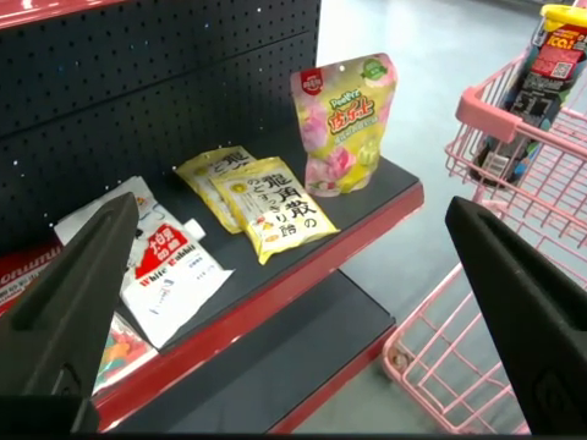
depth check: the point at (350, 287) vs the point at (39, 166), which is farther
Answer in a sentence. Looking at the point at (350, 287) and the point at (39, 166), the one further back is the point at (350, 287).
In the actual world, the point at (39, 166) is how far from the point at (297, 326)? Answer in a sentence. The point at (39, 166) and the point at (297, 326) are 23.7 in apart.
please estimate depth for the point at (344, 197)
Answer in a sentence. Along the camera's viewing axis, the point at (344, 197) is 25.7 in out.
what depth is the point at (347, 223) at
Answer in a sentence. From the look of it, the point at (347, 223) is 24.2 in from the camera.
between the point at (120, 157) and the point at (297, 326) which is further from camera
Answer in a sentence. In terms of distance to the camera, between the point at (120, 157) and the point at (297, 326) the larger belongs to the point at (297, 326).
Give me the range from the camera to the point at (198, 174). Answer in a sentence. From the look of it, the point at (198, 174) is 25.9 in from the camera.
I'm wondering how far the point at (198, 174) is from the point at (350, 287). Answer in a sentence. The real-world distance between the point at (350, 287) and the point at (198, 174) is approximately 19.4 in.
